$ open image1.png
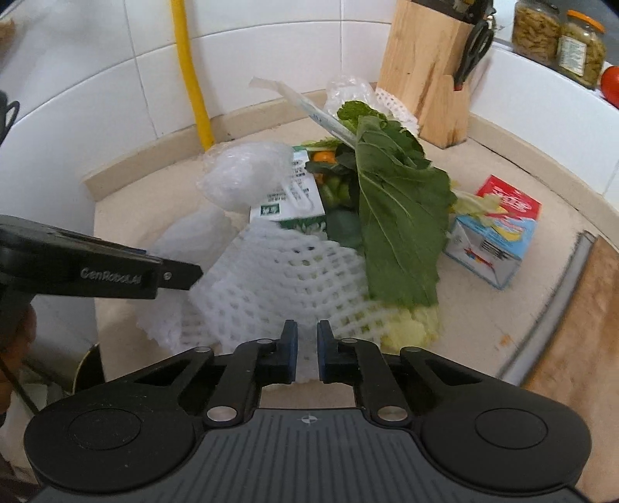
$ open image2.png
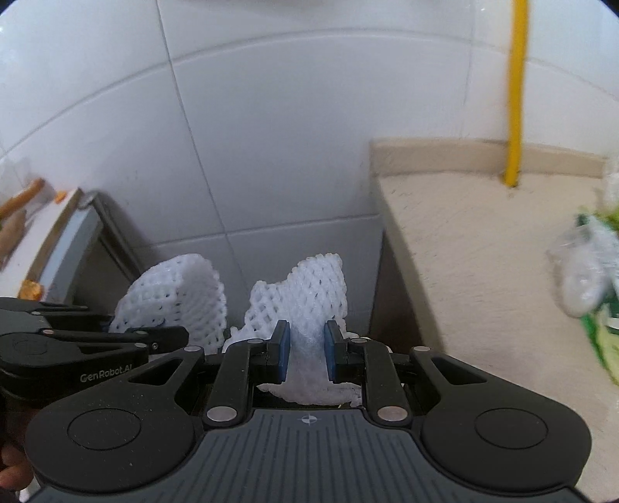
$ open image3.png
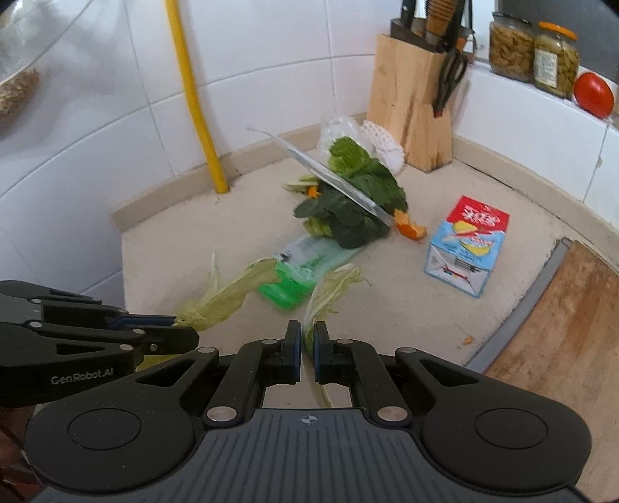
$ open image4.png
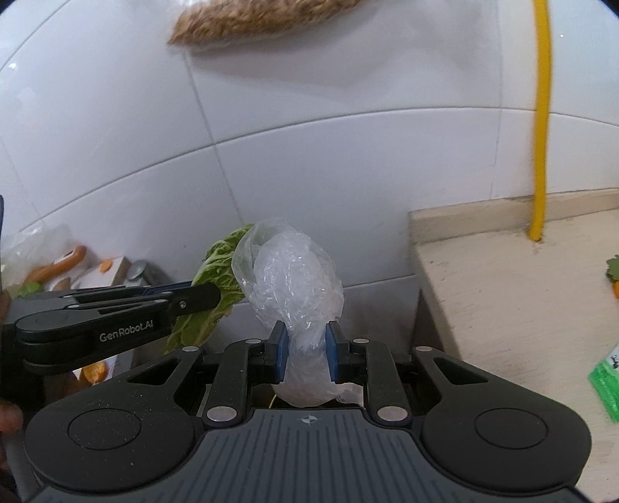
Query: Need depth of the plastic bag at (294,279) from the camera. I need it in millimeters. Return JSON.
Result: {"result_mm": 146}
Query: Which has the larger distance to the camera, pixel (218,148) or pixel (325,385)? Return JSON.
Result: {"result": "pixel (218,148)"}
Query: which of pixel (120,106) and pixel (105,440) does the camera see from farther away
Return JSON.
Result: {"result": "pixel (120,106)"}
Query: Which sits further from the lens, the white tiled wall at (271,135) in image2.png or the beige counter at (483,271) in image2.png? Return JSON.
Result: {"result": "white tiled wall"}
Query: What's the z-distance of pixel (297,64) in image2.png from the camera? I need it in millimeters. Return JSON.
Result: {"result_mm": 238}
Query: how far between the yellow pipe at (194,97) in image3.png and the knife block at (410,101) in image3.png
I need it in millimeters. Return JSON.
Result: {"result_mm": 324}
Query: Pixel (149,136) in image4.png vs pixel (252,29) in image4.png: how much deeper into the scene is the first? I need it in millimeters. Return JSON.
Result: {"result_mm": 87}
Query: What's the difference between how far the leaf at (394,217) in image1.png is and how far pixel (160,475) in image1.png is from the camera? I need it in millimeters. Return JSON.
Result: {"result_mm": 149}
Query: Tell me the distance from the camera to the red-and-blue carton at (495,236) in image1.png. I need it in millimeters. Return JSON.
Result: {"result_mm": 188}
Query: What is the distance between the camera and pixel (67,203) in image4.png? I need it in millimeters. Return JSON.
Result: {"result_mm": 301}
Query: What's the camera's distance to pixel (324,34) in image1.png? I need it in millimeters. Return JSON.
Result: {"result_mm": 358}
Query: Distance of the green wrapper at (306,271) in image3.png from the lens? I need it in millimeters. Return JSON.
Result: {"result_mm": 293}
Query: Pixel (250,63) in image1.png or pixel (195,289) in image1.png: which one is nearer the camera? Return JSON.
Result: {"result": "pixel (195,289) in image1.png"}
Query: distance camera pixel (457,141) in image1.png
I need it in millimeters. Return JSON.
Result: {"result_mm": 367}
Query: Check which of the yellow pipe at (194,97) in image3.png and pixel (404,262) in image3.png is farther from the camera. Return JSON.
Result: {"result": "yellow pipe at (194,97) in image3.png"}
